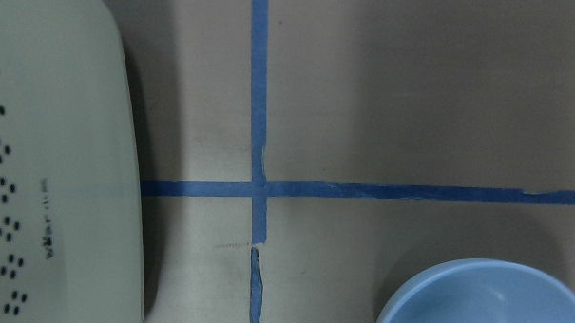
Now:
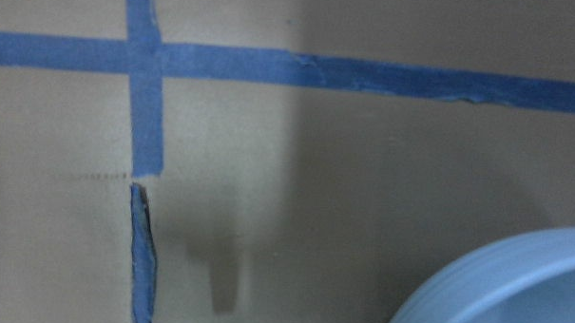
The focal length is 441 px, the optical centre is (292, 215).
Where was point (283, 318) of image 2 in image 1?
[328, 316]
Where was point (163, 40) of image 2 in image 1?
[267, 181]
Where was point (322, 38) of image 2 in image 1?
[340, 175]
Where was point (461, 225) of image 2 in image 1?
[420, 261]
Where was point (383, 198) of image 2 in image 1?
[377, 248]
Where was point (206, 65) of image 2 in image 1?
[287, 190]
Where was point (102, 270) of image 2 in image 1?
[235, 292]
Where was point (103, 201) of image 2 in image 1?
[237, 257]
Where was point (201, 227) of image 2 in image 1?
[284, 268]
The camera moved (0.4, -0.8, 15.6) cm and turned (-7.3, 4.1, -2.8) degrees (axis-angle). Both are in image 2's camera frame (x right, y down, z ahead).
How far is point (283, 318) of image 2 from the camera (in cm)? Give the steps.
Match in image 1: (328, 316)
Lens distortion: small
Without the rotation = (328, 316) rotated by (7.3, -4.1, 2.8) degrees = (292, 259)
Disparity in y = 259 - 318 = -59 px
Pixels from centre = 259 - 215 = 44 px
Depth = (focal length × move down - pixels from centre × move ahead) / disparity = (441 × (-0.8) - 44 × 15.6) / (-59) = (-352.8 - 686.4) / (-59) = -1039.2 / (-59) = 17.6 cm
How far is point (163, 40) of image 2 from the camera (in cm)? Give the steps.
Match in image 1: (267, 181)
Lens distortion: small
Without the rotation = (267, 181) rotated by (7.3, -4.1, 2.8) degrees = (238, 121)
Disparity in y = 121 - 40 = 81 px
Pixels from centre = 121 - 215 = -94 px
Depth = (focal length × move down - pixels from centre × move ahead) / disparity = (441 × (-0.8) - (-94) × 15.6) / 81 = (-352.8 - (-1466.4)) / 81 = 1113.6 / 81 = 13.7 cm
